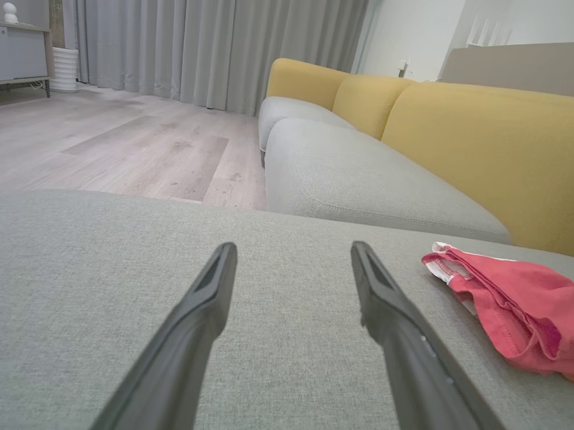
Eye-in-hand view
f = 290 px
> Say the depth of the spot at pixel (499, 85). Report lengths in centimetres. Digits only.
127.3
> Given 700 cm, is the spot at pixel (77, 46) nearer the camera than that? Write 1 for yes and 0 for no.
1
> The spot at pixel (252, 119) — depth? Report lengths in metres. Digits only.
3.287
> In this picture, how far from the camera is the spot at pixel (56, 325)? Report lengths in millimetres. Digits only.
187
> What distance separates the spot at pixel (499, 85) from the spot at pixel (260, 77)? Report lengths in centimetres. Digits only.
265.1
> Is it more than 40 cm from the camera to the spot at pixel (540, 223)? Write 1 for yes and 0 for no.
1
